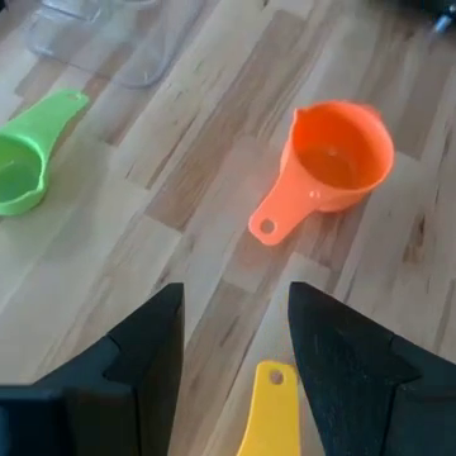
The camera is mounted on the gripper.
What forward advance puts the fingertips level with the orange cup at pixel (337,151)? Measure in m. 0.287 meters.
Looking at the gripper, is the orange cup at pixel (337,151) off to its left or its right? Looks like right.
